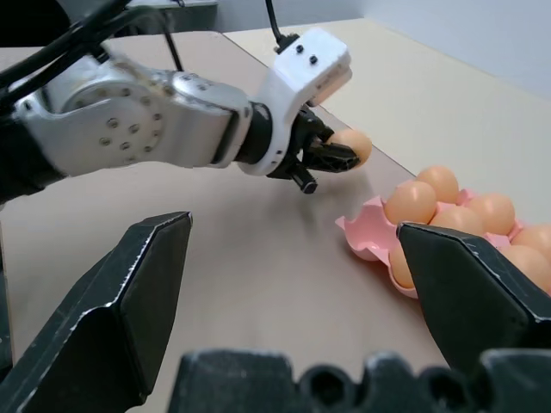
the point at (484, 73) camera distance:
25 in
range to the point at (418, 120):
19 in
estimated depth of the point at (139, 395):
3 in
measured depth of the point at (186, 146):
9 in
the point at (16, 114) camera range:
7 in
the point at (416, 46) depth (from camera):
30 in
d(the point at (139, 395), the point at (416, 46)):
34 in
